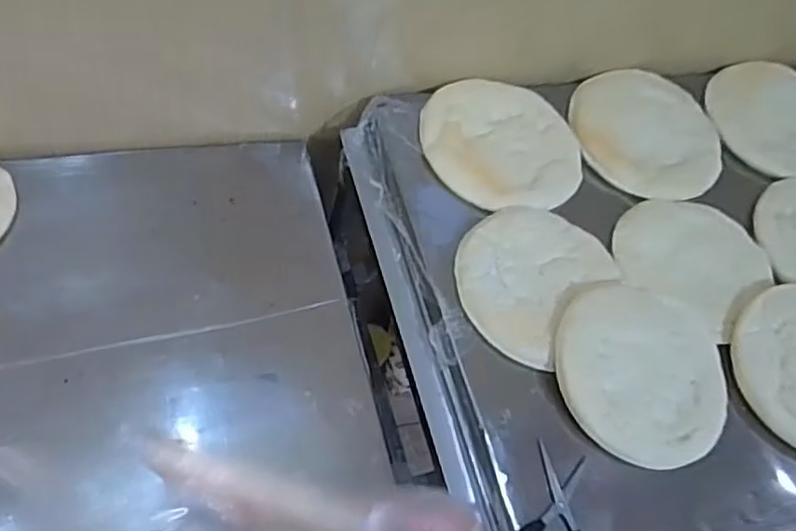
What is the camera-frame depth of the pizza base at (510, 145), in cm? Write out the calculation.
Opposite edges: (420, 145), (579, 145)
Actual size across the line of sight ≈ 20.1 cm
Apparent size = 579 - 420 = 159 px
Focal length ≈ 620 px
Distance from the camera = focal length × actual size / apparent size = 620 × 20.1 / 159 = 78.4 cm
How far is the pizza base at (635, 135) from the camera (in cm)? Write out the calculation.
Opposite edges: (573, 133), (717, 133)
Actual size across the line of sight ≈ 19.2 cm
Apparent size = 717 - 573 = 144 px
Distance from the camera = focal length × actual size / apparent size = 620 × 19.2 / 144 = 82.7 cm
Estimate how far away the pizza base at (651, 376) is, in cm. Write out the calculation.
Opposite edges: (640, 288), (640, 468)
Actual size across the line of sight ≈ 19.3 cm
Apparent size = 468 - 288 = 180 px
Distance from the camera = focal length × actual size / apparent size = 620 × 19.3 / 180 = 66.5 cm
